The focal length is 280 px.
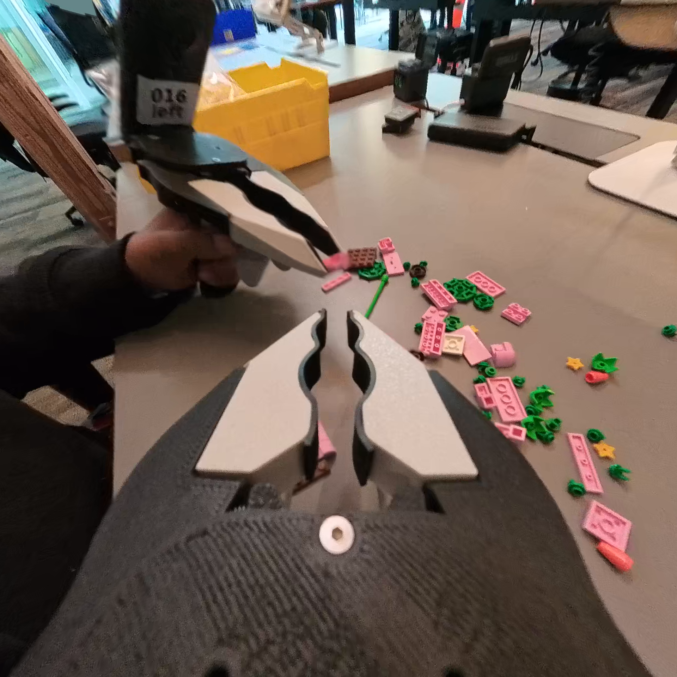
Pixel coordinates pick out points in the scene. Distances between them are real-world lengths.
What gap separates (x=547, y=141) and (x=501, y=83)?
170mm

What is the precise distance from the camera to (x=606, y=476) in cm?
16.0

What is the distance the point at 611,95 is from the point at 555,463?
3468 millimetres

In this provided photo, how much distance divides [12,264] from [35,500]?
2580mm

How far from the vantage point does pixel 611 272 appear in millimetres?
250

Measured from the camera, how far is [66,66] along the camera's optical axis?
4388 mm

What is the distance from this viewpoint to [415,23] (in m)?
2.63

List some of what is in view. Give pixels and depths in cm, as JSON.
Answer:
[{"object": "yellow bin", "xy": [271, 110], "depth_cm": 39.1}, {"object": "small brown studded plate", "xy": [363, 255], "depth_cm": 29.6}, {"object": "green stem", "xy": [375, 299], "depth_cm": 26.1}, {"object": "grey table", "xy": [476, 219], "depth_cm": 32.1}]

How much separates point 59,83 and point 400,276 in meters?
7.22

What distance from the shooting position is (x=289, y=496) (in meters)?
0.17

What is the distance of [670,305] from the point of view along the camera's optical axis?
22.2 cm

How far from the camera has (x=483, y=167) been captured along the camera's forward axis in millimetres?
391

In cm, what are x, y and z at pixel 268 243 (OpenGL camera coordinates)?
(-4.3, 5.8, -17.4)

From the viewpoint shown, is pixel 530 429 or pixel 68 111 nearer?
pixel 530 429

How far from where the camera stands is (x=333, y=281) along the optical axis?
283 mm

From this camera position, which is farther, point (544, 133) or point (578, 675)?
point (544, 133)

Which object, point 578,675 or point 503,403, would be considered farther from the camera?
point 503,403

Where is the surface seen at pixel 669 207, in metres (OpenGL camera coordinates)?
(0.334, 0.132, -0.286)
